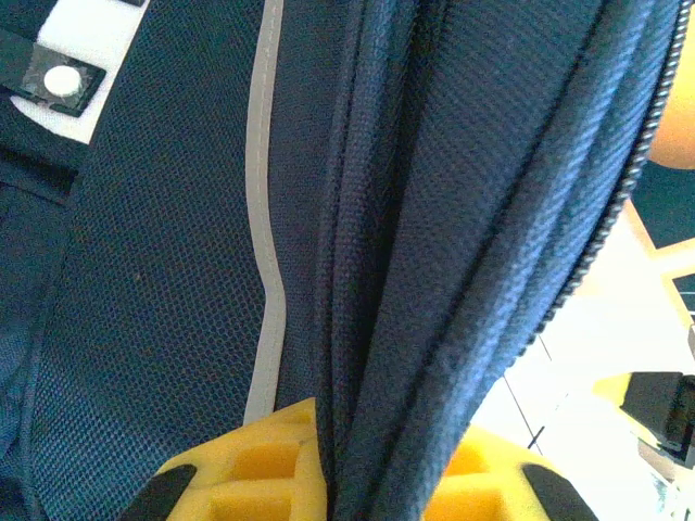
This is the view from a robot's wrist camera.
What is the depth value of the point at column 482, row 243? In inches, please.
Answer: Around 2.2 in.
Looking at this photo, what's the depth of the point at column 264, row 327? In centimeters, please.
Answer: 13.3 cm.
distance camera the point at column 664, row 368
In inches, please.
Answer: About 22.1 in.
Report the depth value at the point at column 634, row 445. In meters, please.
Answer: Depth: 0.574 m.
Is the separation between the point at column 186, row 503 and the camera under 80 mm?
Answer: yep
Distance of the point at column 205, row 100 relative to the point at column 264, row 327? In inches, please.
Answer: That's roughly 3.2 in.
